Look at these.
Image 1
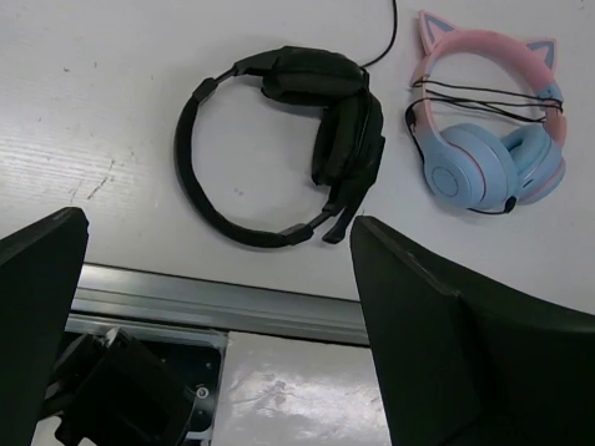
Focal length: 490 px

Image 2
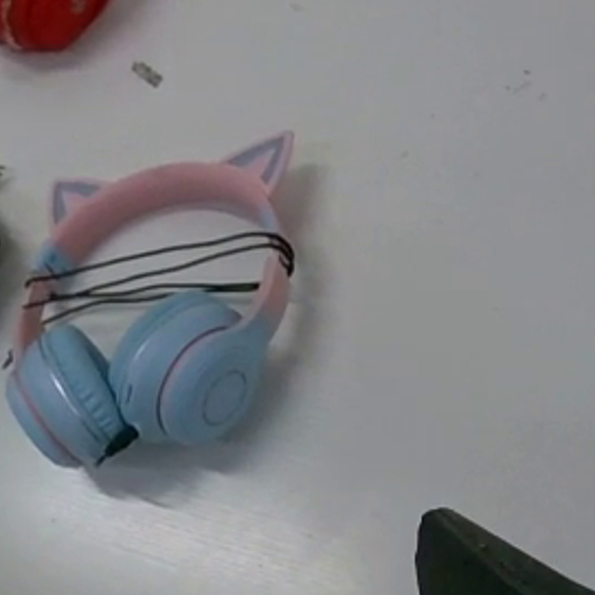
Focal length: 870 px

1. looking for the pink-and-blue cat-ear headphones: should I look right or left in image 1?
right
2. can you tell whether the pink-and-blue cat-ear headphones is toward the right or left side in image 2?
left
